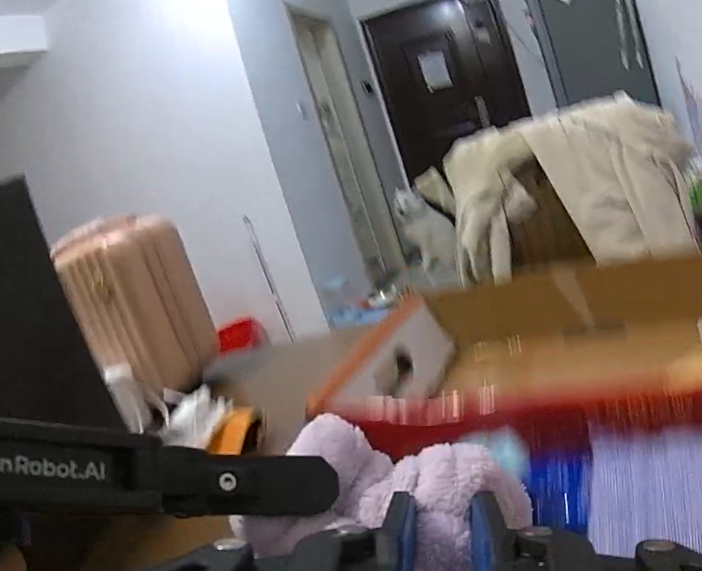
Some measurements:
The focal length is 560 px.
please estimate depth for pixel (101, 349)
66.3cm
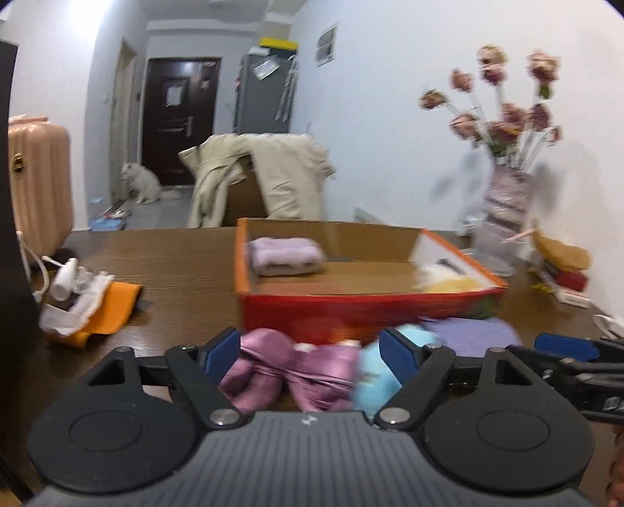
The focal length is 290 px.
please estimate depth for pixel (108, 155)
246.8cm
